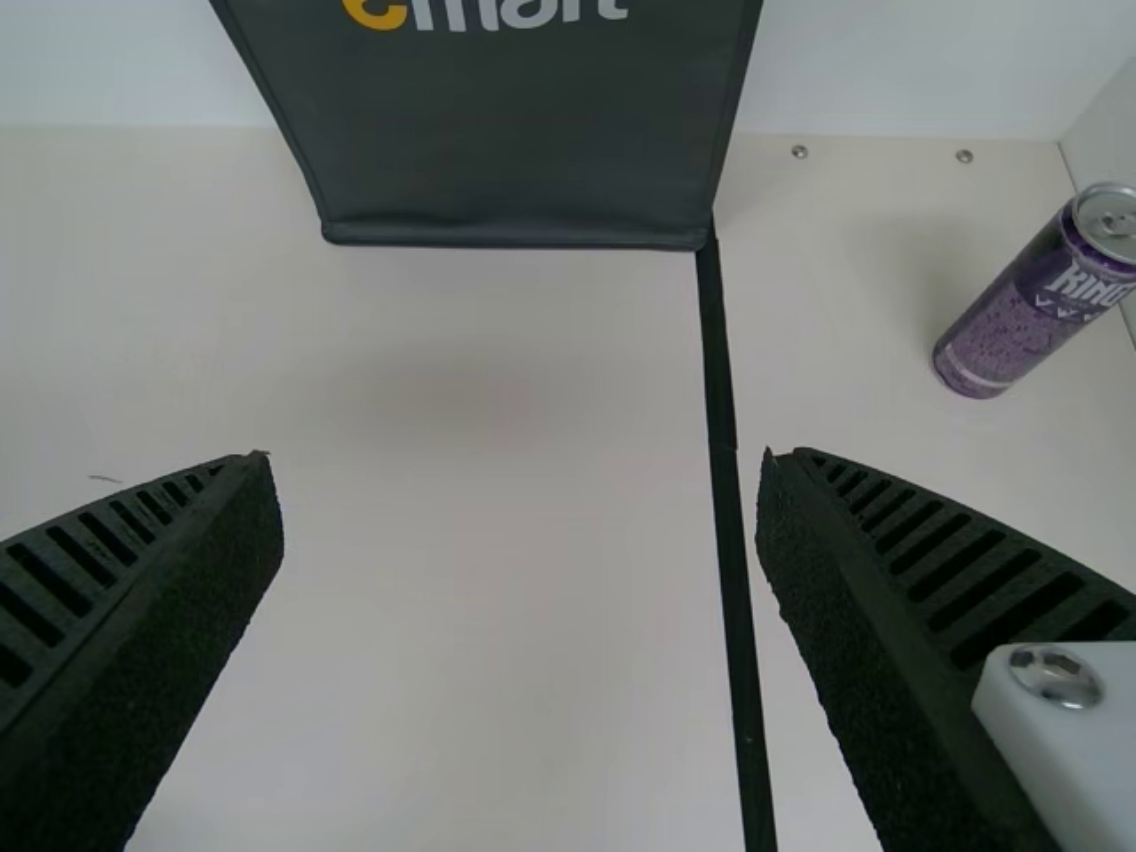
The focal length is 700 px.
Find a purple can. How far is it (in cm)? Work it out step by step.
Location: (1033, 299)
Edges: (1016, 260), (1078, 330)
Size in pixels = √((1078 − 1016)² + (330 − 260)²) = 94 px
Physical size ≈ 5.3 cm
Distance from the camera = focal length × physical size / size in pixels = 700 × 5.3 / 94 = 39.5 cm
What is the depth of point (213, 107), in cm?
57.4
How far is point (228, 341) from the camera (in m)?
0.501
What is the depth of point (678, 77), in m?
0.409
